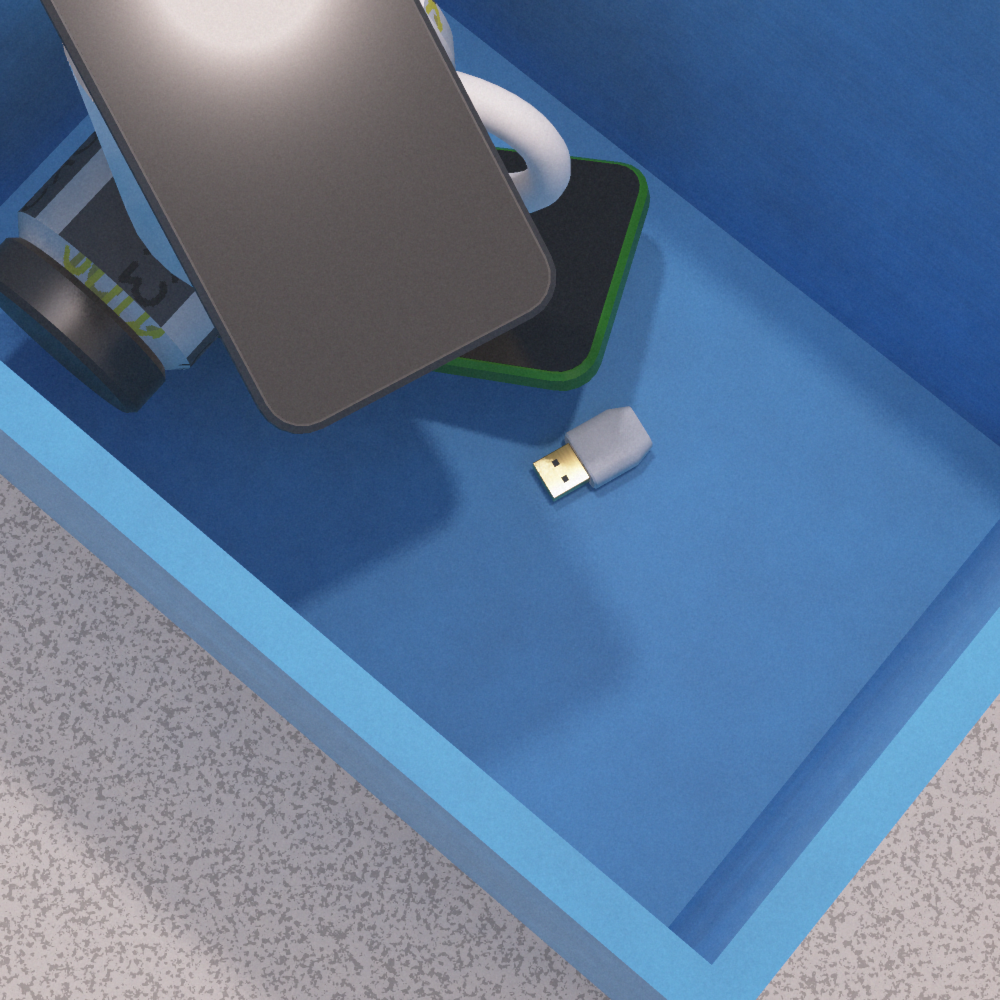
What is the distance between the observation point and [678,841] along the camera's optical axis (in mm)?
580

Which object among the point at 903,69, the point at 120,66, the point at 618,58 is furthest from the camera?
the point at 618,58

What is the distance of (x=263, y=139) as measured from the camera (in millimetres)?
439

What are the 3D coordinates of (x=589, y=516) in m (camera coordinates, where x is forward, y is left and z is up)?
(0.600, -0.025, -0.005)

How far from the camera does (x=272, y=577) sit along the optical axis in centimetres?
59.6

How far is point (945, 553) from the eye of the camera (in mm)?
598

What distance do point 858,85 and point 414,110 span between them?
0.359 feet

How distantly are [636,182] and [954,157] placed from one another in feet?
0.382

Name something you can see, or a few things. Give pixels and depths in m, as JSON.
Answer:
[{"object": "plug", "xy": [594, 452], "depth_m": 0.594}]

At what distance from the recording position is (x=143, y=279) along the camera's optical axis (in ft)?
1.753

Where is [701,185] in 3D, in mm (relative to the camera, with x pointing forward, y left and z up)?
(604, -58, 90)

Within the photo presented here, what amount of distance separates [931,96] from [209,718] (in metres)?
0.263

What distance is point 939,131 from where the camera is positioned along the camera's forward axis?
1.562ft

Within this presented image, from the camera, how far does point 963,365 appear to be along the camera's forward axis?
0.576 metres

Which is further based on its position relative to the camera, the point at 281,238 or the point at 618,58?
the point at 618,58

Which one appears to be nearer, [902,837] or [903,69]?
[903,69]

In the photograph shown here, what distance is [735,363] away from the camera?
0.611 meters

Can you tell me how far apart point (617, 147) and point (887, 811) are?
0.305 metres
